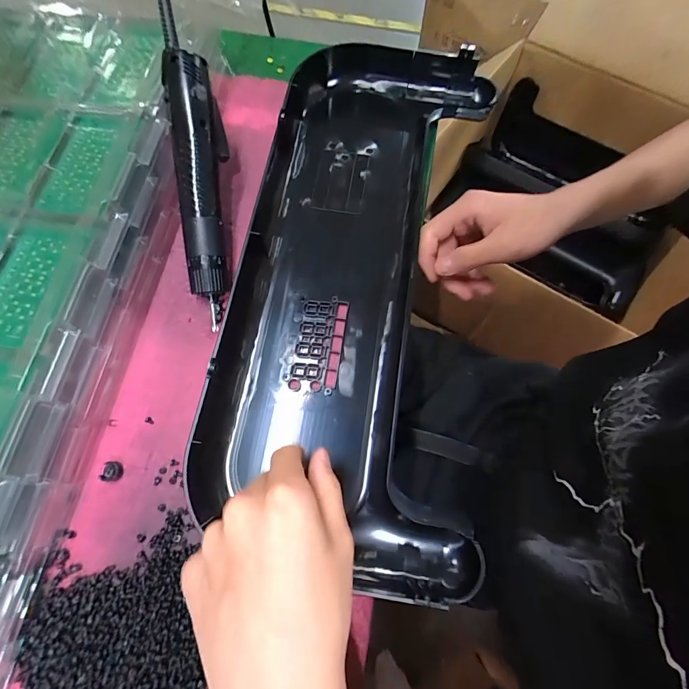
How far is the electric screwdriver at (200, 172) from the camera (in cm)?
33.0
